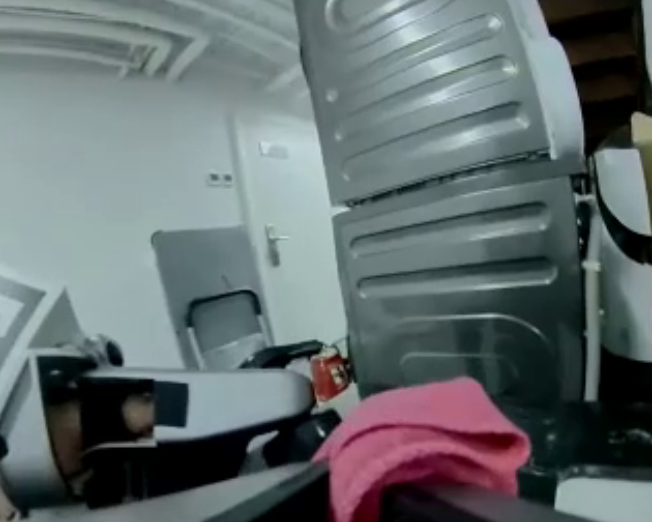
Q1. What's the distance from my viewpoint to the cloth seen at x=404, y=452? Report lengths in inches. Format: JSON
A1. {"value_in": 3.3}

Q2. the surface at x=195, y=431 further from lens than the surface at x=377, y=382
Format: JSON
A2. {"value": false}

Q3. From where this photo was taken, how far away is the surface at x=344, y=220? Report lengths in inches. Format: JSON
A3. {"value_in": 28.4}

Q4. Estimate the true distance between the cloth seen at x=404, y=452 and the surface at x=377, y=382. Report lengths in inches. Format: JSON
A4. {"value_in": 26.2}

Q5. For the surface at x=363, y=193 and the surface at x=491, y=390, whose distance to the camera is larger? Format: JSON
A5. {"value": "surface at x=363, y=193"}

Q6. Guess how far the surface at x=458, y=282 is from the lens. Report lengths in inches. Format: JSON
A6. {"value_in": 22.1}

